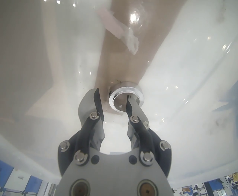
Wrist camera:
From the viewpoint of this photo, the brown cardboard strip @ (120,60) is 11.0 centimetres away.
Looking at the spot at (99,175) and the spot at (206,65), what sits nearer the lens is the spot at (99,175).
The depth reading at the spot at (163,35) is 9.1 centimetres.
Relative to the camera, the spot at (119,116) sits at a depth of 17.5 centimetres.
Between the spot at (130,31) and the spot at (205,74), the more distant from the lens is the spot at (205,74).
